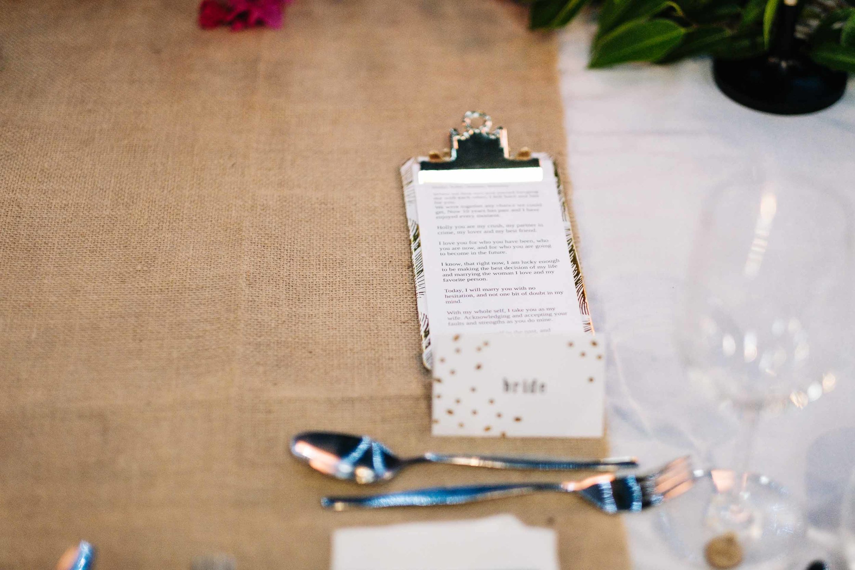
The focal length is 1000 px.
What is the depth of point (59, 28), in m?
0.762
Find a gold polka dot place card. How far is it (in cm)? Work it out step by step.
Pixel: (518, 385)
Opposite edges: (434, 385), (604, 385)
Size in pixels = 604 − 434 = 170 px
Physical size ≈ 8.8 cm
Distance = focal length × physical size ÷ size in pixels = 1000 × 8.8 ÷ 170 = 51.8 cm
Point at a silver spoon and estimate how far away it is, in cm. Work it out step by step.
Pixel: (388, 465)
Opposite edges: (291, 449), (637, 465)
Size in pixels = √((637 − 291)² + (465 − 449)²) = 346 px
Physical size ≈ 17.8 cm
Distance = focal length × physical size ÷ size in pixels = 1000 × 17.8 ÷ 346 = 51.4 cm
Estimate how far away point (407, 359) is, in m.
0.563
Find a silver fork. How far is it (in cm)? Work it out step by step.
Pixel: (590, 490)
Opposite edges: (320, 502), (693, 482)
Size in pixels = √((693 − 320)² + (502 − 482)²) = 374 px
Physical size ≈ 18.8 cm
Distance = focal length × physical size ÷ size in pixels = 1000 × 18.8 ÷ 374 = 50.3 cm
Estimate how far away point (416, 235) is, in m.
0.616
